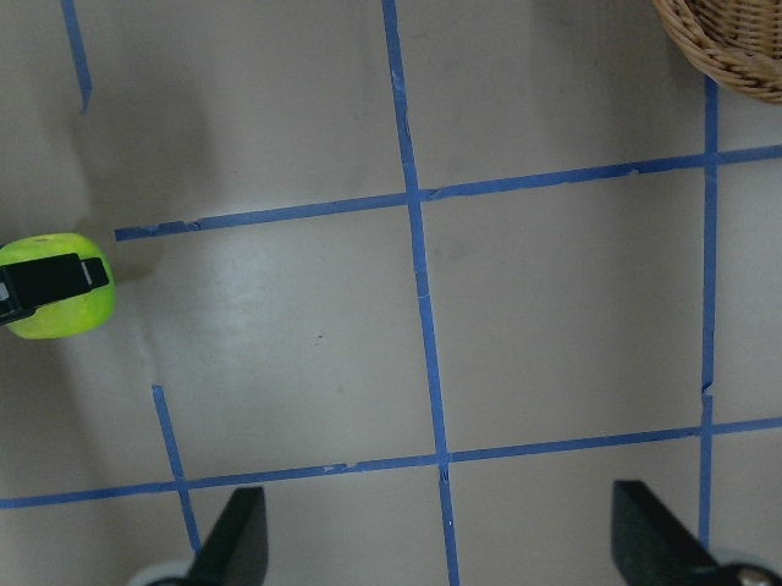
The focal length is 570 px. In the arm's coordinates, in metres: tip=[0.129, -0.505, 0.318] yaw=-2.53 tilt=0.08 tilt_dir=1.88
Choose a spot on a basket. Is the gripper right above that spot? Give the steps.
Basket: pixel (728, 37)
Going straight down, the gripper lands at: (417, 288)
Offset right in the picture ≈ 0.229 m
Offset up in the picture ≈ 0.187 m
Picture right, in the arm's axes = (cos(yaw), sin(yaw)) = (cos(-2.53), sin(-2.53)) = (-0.819, -0.574)
Picture up, in the arm's axes = (-sin(yaw), cos(yaw)) = (0.574, -0.819)
Move = offset right × picture right + offset up × picture up = 0.229 × (-0.819, -0.574) + 0.187 × (0.574, -0.819) = (-0.080, -0.285) m
Target = tip + move = (0.129, -0.505) + (-0.080, -0.285) = (0.049, -0.790) m
Distance to move = √((-0.080)² + (-0.285)²) = 0.296 m
Lined up (within 0.02 m)? 0.296 ≥ 0.02, so no
